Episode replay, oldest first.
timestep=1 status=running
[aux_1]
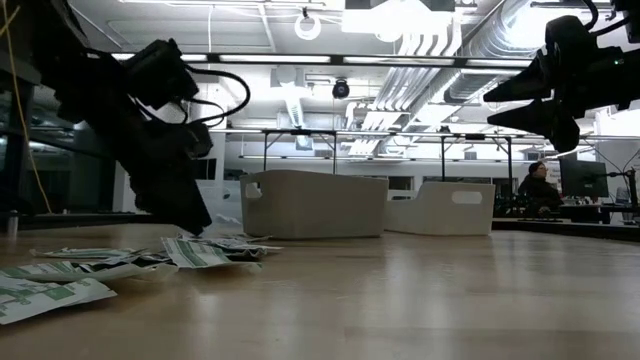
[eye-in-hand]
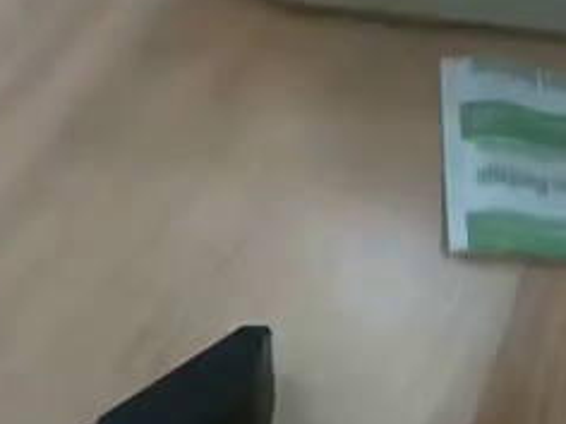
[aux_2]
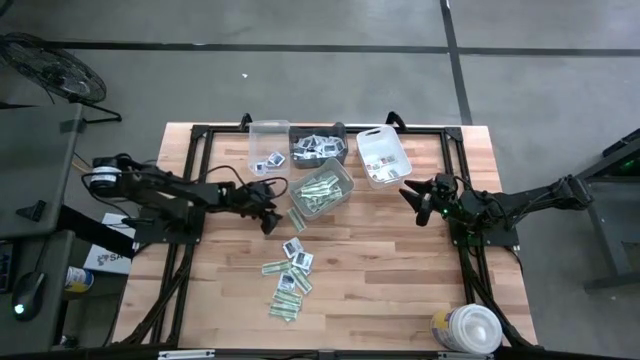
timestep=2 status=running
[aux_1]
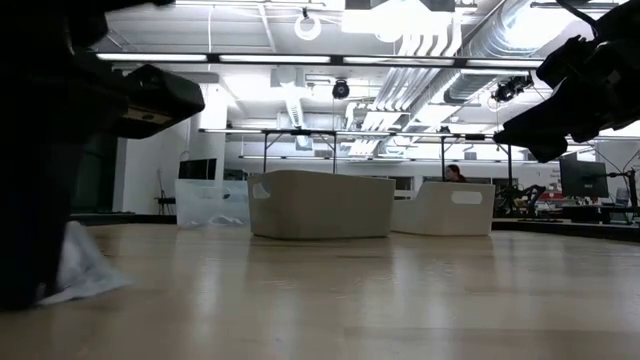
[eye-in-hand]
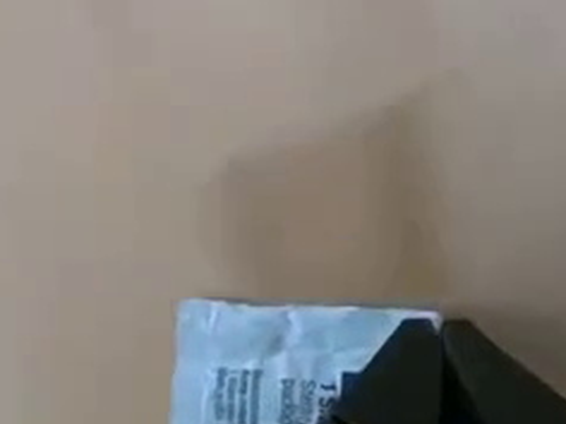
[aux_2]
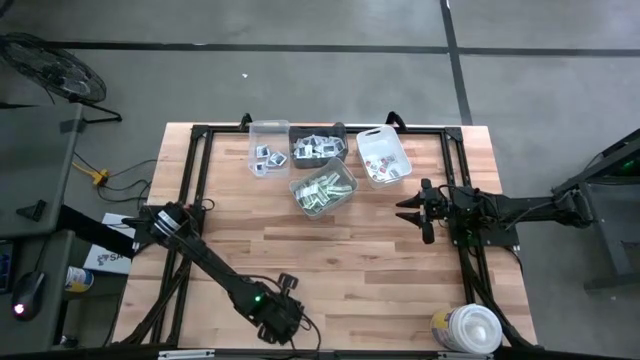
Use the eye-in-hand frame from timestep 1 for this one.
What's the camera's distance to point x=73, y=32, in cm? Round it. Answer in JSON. {"value_cm": 12}
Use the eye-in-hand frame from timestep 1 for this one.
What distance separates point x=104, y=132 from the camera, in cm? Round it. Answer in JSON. {"value_cm": 11}
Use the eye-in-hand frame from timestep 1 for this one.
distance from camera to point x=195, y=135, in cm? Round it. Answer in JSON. {"value_cm": 12}
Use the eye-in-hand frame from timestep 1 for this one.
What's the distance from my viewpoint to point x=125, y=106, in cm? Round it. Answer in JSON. {"value_cm": 12}
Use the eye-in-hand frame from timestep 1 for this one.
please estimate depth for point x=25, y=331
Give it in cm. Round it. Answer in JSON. {"value_cm": 10}
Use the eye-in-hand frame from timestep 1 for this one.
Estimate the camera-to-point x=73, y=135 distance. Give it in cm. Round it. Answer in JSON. {"value_cm": 11}
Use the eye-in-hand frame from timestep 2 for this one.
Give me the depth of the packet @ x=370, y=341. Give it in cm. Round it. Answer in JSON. {"value_cm": 10}
